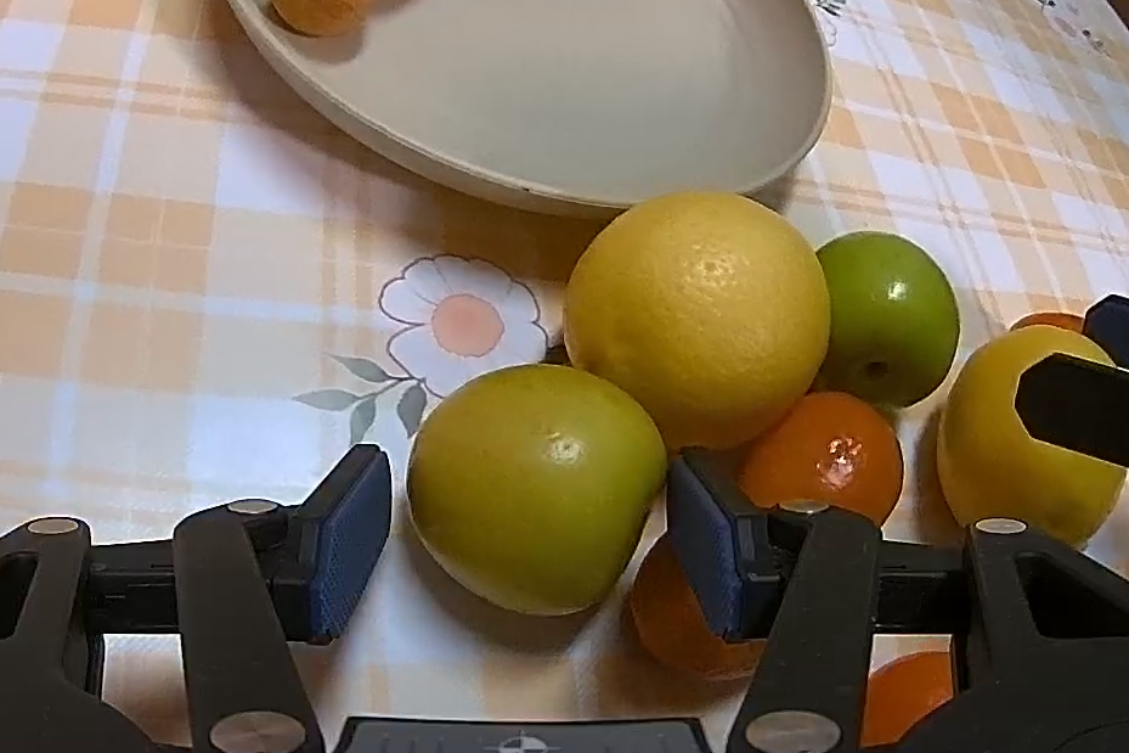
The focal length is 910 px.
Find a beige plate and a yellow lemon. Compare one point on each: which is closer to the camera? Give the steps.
Beige plate: pixel (526, 62), depth ≈ 26.4 cm
Yellow lemon: pixel (695, 298), depth ≈ 17.5 cm
Comparison: 17.5 < 26.4
Answer: yellow lemon
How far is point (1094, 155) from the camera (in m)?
0.38
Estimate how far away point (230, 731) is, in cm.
6.1
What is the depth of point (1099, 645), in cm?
6.3
